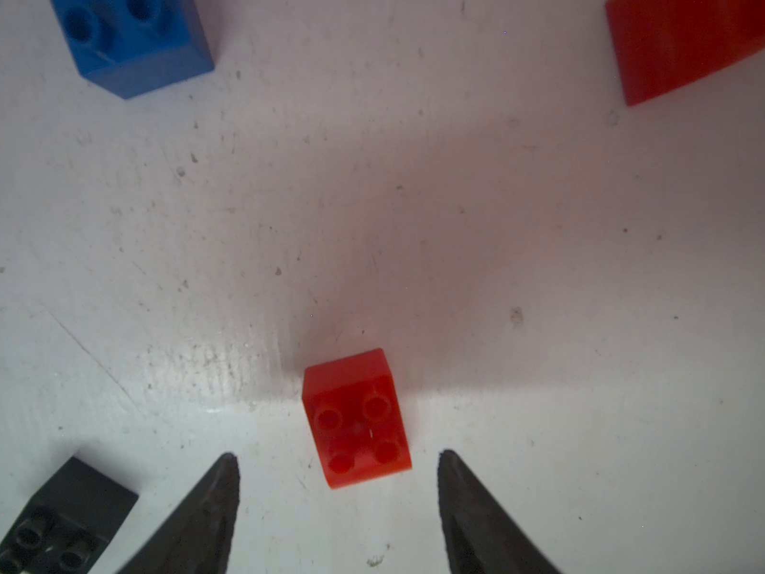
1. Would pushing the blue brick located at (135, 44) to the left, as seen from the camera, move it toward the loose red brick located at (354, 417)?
no
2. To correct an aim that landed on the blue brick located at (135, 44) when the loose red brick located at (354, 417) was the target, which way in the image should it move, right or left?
right
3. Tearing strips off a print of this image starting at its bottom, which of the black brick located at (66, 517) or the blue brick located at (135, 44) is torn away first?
the black brick
